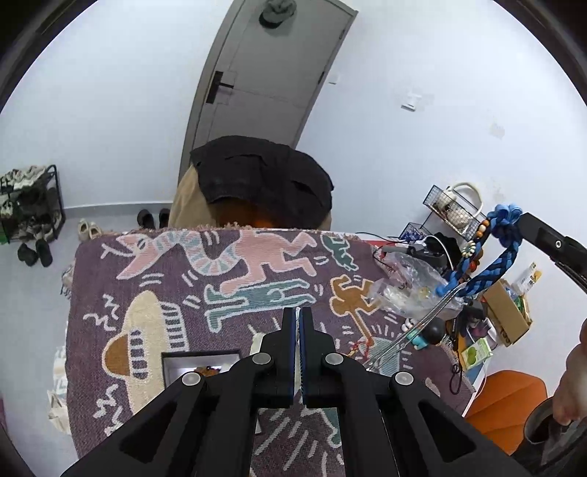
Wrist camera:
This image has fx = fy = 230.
**Is pixel 231,359 at a shallower depth than the purple patterned cloth at 154,279? Return a boolean.**
True

**What's the straight distance from the purple patterned cloth at 154,279 over to the open black jewelry box at 172,361? Answer in millimeters. No need to be exact.**
They're about 174 mm apart.

**Please give distance of pixel 231,359 from pixel 455,317. Answer in millimeters. No need to be exact.**
~538 mm

**In this picture, how far from the camera is the open black jewelry box at 172,361? Answer in millimeters. No need to be exact.**
The camera is 229 mm from the open black jewelry box at 172,361.

**Going by depth from the camera, is pixel 150,160 the nearer one relative to pixel 245,311? Return a boolean.**
False

